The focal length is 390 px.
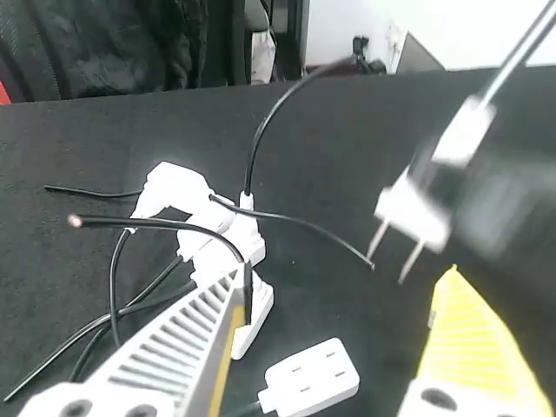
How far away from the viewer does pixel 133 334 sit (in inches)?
10.38

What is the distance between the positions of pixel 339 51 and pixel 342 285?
3.732 ft

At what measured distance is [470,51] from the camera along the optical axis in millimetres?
838

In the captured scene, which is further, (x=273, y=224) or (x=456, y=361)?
(x=273, y=224)

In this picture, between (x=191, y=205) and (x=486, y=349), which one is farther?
(x=191, y=205)

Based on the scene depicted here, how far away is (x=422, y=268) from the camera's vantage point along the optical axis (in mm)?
304

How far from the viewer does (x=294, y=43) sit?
127.0 cm

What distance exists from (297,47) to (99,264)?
3.742ft

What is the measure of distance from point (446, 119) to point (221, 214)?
284 millimetres

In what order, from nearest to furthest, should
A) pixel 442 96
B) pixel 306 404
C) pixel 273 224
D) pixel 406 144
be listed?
pixel 306 404 → pixel 273 224 → pixel 406 144 → pixel 442 96

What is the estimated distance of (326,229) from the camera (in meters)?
0.326

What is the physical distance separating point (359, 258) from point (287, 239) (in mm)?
58

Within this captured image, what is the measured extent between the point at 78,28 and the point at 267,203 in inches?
16.39

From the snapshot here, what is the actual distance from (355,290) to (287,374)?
8.5cm

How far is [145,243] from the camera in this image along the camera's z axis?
0.314m

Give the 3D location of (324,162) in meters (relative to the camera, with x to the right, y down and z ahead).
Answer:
(0.053, -0.041, 0.382)

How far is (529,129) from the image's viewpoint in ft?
1.375

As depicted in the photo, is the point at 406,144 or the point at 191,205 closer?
the point at 191,205

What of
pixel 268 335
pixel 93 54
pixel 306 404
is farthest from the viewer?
pixel 93 54

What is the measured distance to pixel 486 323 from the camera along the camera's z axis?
0.094 meters

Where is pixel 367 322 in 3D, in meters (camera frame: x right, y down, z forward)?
(0.068, 0.082, 0.274)

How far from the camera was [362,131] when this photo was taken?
41.4cm

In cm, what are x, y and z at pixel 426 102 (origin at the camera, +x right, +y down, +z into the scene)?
(17.8, -11.6, 45.2)
